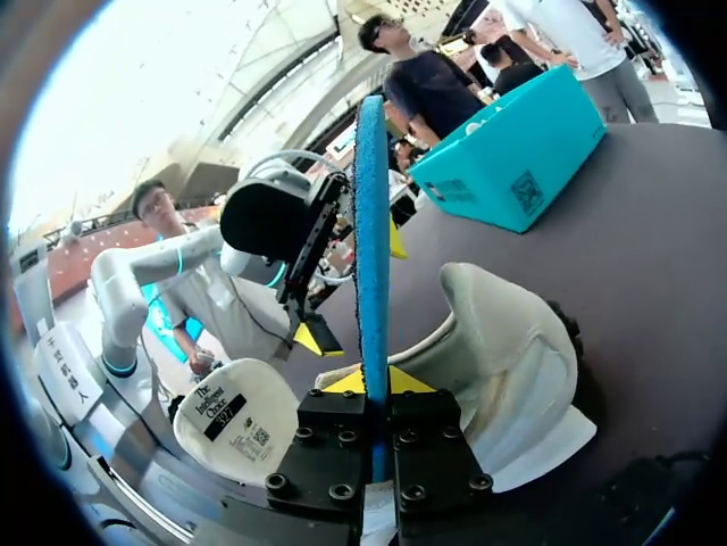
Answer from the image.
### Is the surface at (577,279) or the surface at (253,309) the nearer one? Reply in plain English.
Should be the surface at (577,279).

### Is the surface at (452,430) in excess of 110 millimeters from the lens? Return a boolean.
false

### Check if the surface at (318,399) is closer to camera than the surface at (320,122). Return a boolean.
true

